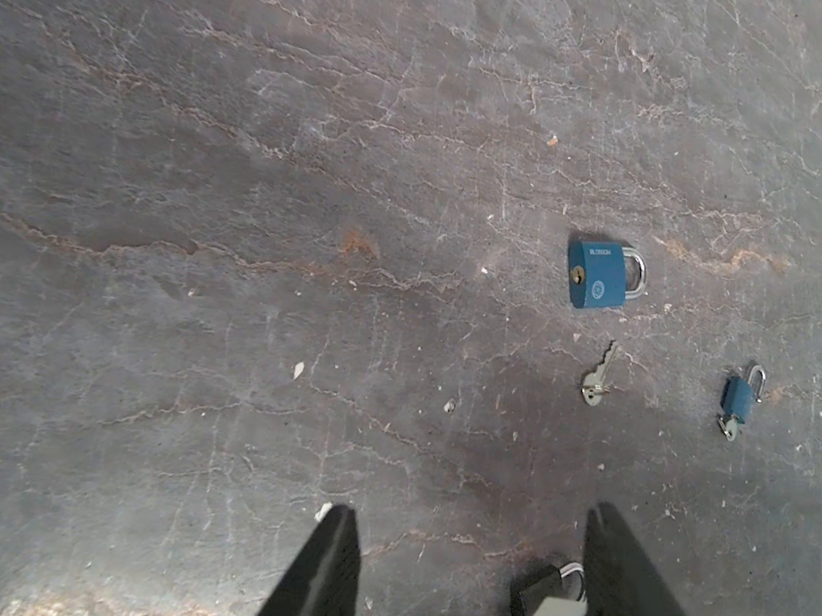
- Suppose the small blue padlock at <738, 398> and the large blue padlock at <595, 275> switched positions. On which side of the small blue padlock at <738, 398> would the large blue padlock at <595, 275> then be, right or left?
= right
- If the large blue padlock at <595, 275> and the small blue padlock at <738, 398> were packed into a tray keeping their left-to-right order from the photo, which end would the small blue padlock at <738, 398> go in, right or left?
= right
